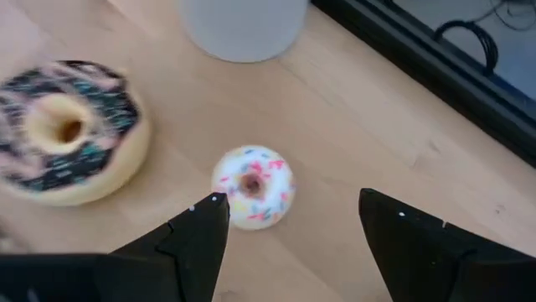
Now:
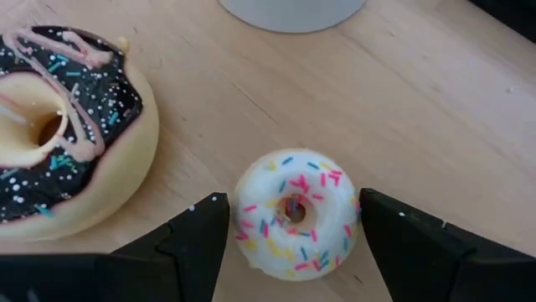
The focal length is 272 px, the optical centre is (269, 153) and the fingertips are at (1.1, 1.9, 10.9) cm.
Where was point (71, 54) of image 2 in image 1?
[92, 81]
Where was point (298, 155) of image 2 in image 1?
[254, 149]
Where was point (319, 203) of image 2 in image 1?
[267, 179]
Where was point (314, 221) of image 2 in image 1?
[263, 190]
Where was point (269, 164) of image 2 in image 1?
[235, 154]
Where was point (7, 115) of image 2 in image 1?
[45, 121]
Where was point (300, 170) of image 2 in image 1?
[255, 159]
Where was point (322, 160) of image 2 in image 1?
[271, 153]
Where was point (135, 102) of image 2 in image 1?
[137, 112]
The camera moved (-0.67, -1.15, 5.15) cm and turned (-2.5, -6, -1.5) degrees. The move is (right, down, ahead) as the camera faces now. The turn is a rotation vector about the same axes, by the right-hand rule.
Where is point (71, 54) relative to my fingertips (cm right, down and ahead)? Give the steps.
Match in image 1: (92, 81)
Lens distortion: small
With the camera's turn undone = (92, 81) rotated by (2.5, 6, 1.5) degrees = (130, 69)
Shift in x = 130 − 71 = 59 px
Pixels from centre = 130 − 269 = -139 px
Depth = (focal length × move right − pixels from centre × move ahead) ÷ shift = (272 × (-0.67) − (-139) × 5.15) ÷ 59 = (-182.24 − (-715.85)) ÷ 59 = 533.61 ÷ 59 = 9.0 cm
Right of the camera = (x − centre x) × depth ÷ focal length = (71 − 269) × 9.0 ÷ 272 = -6.6 cm
Down from the camera = (y − centre y) × depth ÷ focal length = (54 − 153) × 9.0 ÷ 272 = -3.3 cm
Offset = (right, down, depth) − fingertips = (-6.6, -3.3, 9.0) − (1.1, 1.9, 10.9) = (-7.7, -5.2, -1.9) cm
Between the fingers? no
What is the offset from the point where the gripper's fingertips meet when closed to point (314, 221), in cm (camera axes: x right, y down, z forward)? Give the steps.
Match in image 1: (263, 190)
Lens distortion: small
With the camera's turn undone = (263, 190) rotated by (2.5, 6, 1.5) degrees = (291, 178)
Shift in y = 178 − 221 = -43 px
Pixels from centre = 178 − 153 = 25 px
Depth = (focal length × move down − pixels from centre × move ahead) ÷ shift = (272 × (-1.15) − 25 × 5.15) ÷ (-43) = (-312.8 − 128.75) ÷ (-43) = -441.55 ÷ (-43) = 10.3 cm
Right of the camera = (x − centre x) × depth ÷ focal length = (314 − 269) × 10.3 ÷ 272 = 1.7 cm
Down from the camera = (y − centre y) × depth ÷ focal length = (221 − 153) × 10.3 ÷ 272 = 2.6 cm
Offset = (right, down, depth) − fingertips = (1.7, 2.6, 10.3) − (1.1, 1.9, 10.9) = (0.6, 0.7, -0.6) cm
Between the fingers? yes
